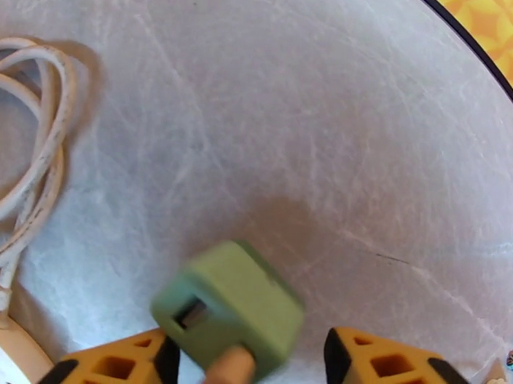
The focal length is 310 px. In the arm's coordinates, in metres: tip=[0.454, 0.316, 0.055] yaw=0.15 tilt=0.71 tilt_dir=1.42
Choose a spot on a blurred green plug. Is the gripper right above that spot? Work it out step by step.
Blurred green plug: pixel (228, 309)
Where the gripper would land: (257, 332)
Gap right in the image ≈ -0.011 m
Gap up in the image ≈ 0.012 m
Image right, in the arm's axes = (cos(yaw), sin(yaw)) = (cos(0.15), sin(0.15)) = (0.989, 0.149)
Image up, in the arm's axes = (-sin(yaw), cos(yaw)) = (-0.149, 0.989)
Move = gap right · image right + gap up · image up = -0.011 · (0.989, 0.149) + 0.012 · (-0.149, 0.989) = (-0.013, 0.010) m
Target = tip + move = (0.454, 0.316) + (-0.013, 0.010) = (0.441, 0.326) m
Length of the move = √((-0.013)² + 0.010²) = 0.016 m
Lined up (within 0.02 m)? 0.016 < 0.02, so yes
